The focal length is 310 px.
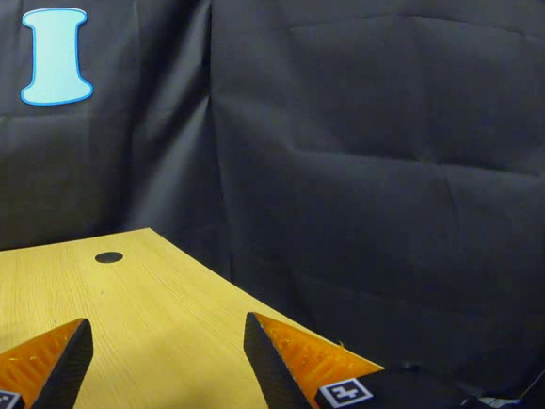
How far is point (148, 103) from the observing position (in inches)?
26.88

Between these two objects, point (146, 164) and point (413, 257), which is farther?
point (146, 164)

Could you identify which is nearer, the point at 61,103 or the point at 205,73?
the point at 61,103

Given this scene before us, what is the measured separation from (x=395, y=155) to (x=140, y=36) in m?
0.690

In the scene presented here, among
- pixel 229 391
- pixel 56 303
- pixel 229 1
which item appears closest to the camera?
pixel 229 391

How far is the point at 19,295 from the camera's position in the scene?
0.334 m

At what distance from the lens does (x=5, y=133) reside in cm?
42.5

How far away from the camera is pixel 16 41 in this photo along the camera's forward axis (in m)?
0.394

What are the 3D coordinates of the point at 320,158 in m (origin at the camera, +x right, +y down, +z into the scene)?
(0.116, -0.116, 0.697)

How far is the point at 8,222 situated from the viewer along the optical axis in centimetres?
46.8

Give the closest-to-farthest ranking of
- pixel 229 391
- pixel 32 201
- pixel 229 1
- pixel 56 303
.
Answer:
pixel 229 391 → pixel 56 303 → pixel 32 201 → pixel 229 1

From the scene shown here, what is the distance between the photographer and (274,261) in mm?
813

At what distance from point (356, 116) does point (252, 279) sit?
0.568 m

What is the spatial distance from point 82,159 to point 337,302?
2.426 feet

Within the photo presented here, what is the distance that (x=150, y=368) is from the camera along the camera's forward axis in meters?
0.268

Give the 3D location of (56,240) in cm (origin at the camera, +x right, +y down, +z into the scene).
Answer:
(-49.0, 10.4, 56.4)

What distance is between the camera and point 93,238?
0.608 metres

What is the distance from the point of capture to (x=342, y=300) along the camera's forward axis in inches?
28.72

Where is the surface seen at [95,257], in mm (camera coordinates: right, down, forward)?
(-343, 126, 518)

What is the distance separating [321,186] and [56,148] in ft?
2.011

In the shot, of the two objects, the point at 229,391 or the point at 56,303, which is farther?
the point at 56,303

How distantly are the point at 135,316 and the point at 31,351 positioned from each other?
311 millimetres

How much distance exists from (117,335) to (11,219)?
0.432m
